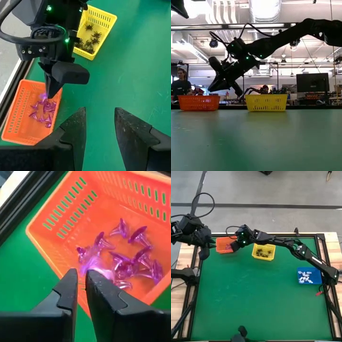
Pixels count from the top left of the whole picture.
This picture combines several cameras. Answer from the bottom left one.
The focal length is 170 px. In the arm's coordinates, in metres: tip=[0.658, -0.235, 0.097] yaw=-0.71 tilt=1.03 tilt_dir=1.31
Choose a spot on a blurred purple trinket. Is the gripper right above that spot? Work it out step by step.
Blurred purple trinket: pixel (91, 265)
Spot straight below the gripper: (123, 299)
Offset right in the picture ~ -0.029 m
Offset up in the picture ~ 0.043 m
Picture right, in the arm's axes = (cos(yaw), sin(yaw)) = (cos(-0.71), sin(-0.71)) = (0.758, -0.652)
Picture up, in the arm's axes = (-sin(yaw), cos(yaw)) = (0.652, 0.758)
Move = offset right * picture right + offset up * picture up = -0.029 * (0.758, -0.652) + 0.043 * (0.652, 0.758) = (0.006, 0.052) m
New position = tip + move = (0.658, -0.235) + (0.006, 0.052) = (0.664, -0.183) m
Length of the move = sqrt(0.006**2 + 0.052**2) = 0.052 m
Lined up (within 0.02 m)? 0.052 >= 0.02, so no
